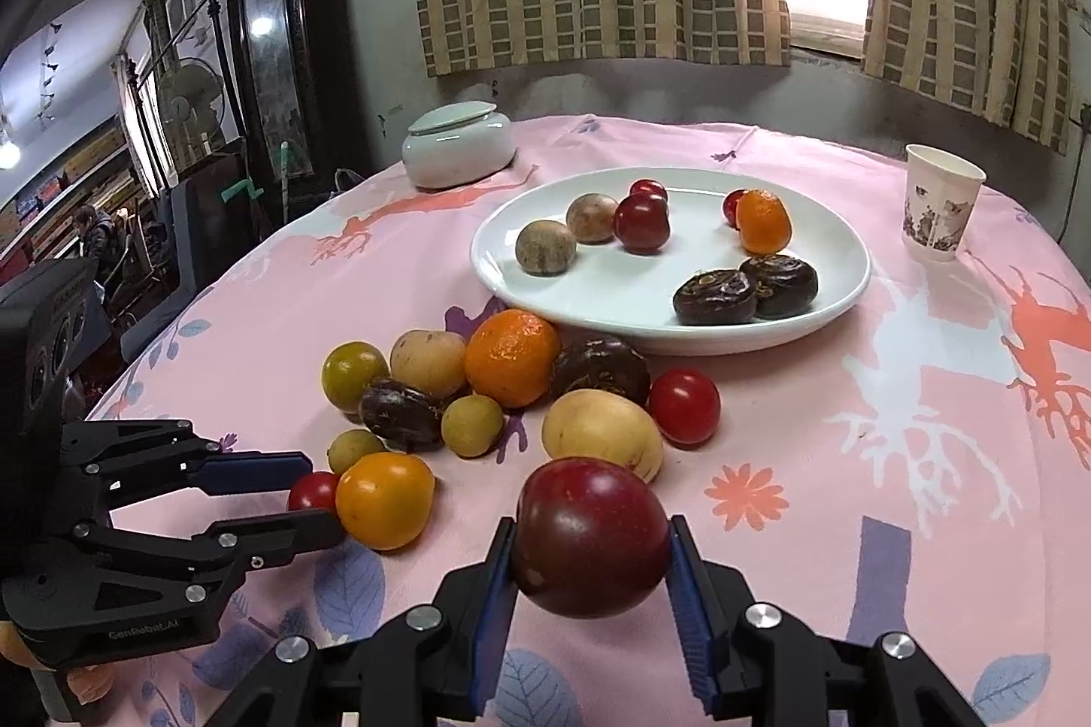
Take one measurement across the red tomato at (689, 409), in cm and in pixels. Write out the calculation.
Physical size: about 3.3 cm
Endpoints: (666, 371), (707, 440)
Size in pixels = sqrt((707 - 666)^2 + (440 - 371)^2) = 80 px
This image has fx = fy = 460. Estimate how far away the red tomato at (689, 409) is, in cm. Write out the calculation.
Depth = focal length * physical size / size in pixels = 460 * 3.3 / 80 = 19.0 cm
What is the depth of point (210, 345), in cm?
30.2
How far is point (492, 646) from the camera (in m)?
0.079
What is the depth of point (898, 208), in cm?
34.5
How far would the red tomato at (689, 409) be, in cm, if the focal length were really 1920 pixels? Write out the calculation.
Depth = focal length * physical size / size in pixels = 1920 * 3.3 / 80 = 79.2 cm
